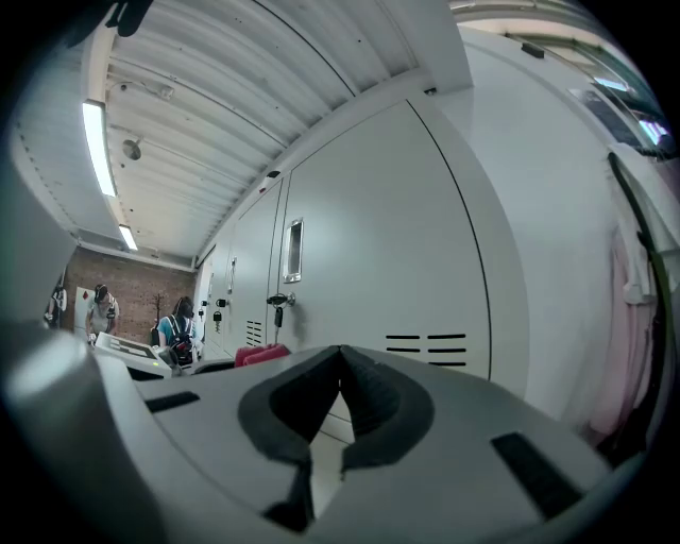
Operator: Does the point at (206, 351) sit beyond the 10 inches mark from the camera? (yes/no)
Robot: Yes.
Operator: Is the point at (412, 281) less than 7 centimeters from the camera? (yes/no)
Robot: No.
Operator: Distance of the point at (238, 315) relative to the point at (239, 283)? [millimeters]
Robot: 77 millimeters.
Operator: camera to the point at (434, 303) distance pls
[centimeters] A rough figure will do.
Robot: 12 centimeters.
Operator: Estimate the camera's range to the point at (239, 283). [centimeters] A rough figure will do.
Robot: 36 centimeters.
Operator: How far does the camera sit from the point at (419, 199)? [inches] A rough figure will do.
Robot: 6 inches.
